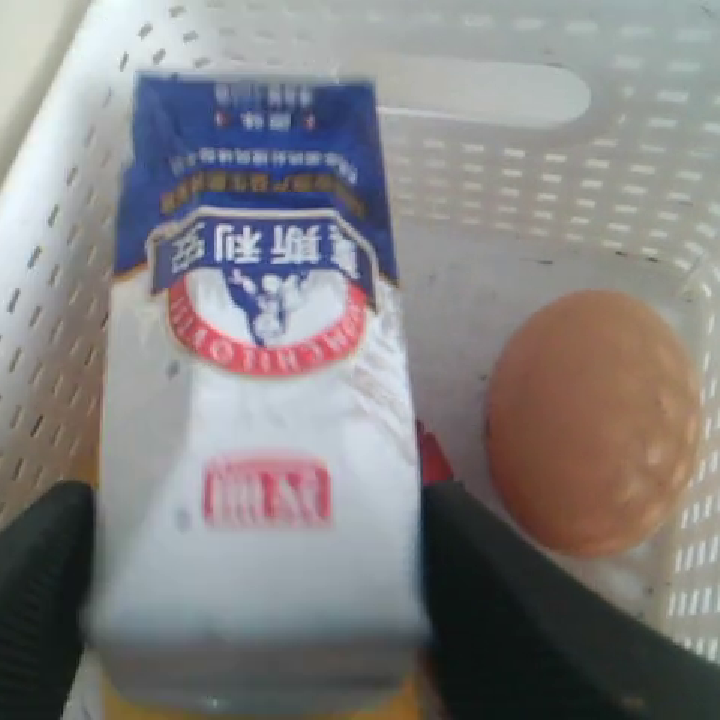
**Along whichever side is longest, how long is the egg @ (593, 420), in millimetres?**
57

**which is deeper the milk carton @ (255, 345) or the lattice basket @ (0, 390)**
lattice basket

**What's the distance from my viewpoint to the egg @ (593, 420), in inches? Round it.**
6

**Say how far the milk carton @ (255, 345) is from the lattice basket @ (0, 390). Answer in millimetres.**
68

